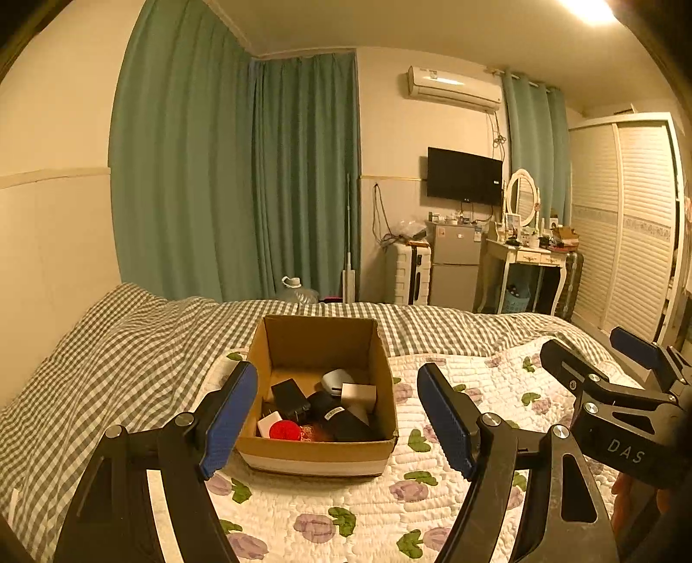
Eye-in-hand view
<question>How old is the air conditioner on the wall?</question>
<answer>I can't tell the air conditioner's age from a photo.</answer>
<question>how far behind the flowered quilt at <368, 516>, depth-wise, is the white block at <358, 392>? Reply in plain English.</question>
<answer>Roughly 13.6 cm.</answer>
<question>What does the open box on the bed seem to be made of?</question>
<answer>It seems to be made of cardboard.</answer>
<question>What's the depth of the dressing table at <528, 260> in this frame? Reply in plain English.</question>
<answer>I'd say 169.0 cm.</answer>
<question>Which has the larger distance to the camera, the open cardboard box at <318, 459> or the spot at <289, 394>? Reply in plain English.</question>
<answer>Probably the spot at <289, 394>.</answer>
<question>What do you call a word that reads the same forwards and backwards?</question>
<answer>It is called a palindrome.</answer>
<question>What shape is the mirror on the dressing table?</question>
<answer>The mirror is oval.</answer>
